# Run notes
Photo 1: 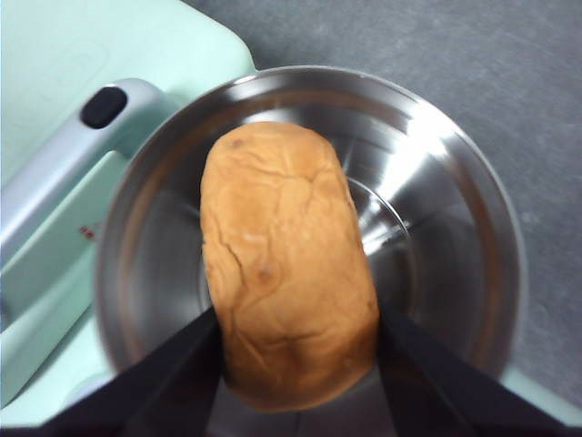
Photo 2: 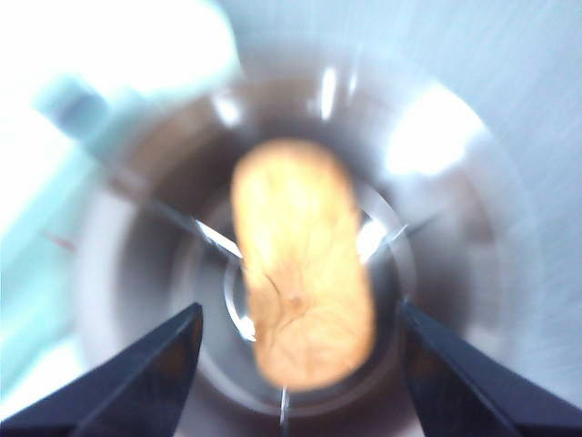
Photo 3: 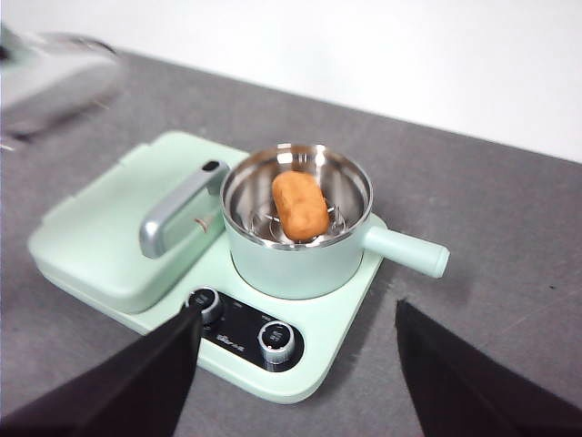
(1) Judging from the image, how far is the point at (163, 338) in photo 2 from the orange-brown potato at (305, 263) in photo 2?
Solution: ~0.055 m
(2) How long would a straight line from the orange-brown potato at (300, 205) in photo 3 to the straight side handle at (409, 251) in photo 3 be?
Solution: ~0.114 m
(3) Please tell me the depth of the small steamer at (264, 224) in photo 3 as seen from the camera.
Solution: ~0.452 m
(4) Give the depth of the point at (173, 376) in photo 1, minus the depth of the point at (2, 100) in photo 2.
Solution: -0.111 m
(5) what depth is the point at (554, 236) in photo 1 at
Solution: ~0.287 m
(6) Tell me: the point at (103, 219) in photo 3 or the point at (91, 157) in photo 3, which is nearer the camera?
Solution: The point at (103, 219) in photo 3
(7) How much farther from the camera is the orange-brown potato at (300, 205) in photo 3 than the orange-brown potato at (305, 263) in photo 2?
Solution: 0.267 m
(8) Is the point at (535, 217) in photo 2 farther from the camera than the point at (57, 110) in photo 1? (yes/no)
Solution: Yes
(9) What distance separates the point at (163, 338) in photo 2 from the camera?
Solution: ~0.098 m
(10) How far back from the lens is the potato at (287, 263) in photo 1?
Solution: ~0.105 m
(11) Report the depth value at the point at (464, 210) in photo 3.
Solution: ~0.597 m
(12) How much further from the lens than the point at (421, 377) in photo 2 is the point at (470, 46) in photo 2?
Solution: ~0.209 m
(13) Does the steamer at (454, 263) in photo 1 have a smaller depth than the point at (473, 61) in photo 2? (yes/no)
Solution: Yes
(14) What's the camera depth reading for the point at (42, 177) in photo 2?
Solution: ~0.181 m
